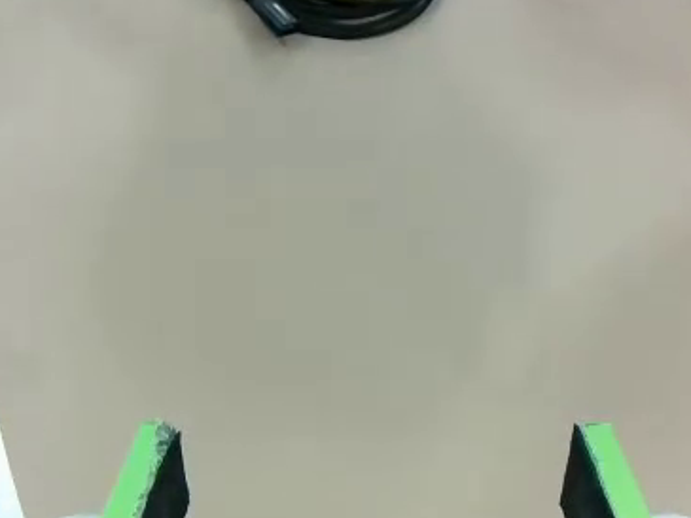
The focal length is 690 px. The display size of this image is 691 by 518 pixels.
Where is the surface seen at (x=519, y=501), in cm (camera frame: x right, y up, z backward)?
(8.8, -12.3, -32.6)

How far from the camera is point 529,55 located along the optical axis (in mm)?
422

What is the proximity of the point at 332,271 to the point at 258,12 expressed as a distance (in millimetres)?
165

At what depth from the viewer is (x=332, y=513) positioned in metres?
0.315

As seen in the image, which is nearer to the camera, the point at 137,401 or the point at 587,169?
the point at 137,401

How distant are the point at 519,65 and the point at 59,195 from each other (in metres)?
0.289

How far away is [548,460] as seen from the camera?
0.335 metres

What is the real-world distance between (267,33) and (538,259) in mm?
211

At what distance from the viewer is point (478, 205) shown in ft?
1.244

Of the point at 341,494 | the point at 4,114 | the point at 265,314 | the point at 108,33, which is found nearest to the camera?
the point at 341,494

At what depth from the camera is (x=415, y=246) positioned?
36.7 centimetres

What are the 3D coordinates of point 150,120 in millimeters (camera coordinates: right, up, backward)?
(-111, 79, -376)

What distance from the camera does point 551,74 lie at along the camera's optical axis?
419 mm

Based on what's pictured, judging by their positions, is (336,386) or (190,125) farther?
(190,125)

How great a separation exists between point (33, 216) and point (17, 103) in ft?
0.255

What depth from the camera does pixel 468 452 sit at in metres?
0.332

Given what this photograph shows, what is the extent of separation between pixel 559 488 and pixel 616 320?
10.1 centimetres

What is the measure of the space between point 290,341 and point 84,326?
106 millimetres

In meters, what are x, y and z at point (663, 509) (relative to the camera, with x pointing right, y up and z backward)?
(0.174, -0.137, -0.331)

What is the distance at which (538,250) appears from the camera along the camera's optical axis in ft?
1.228

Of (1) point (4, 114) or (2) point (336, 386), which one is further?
(1) point (4, 114)

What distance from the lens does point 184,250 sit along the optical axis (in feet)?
1.154

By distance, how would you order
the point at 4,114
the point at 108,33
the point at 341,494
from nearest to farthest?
the point at 341,494 → the point at 4,114 → the point at 108,33
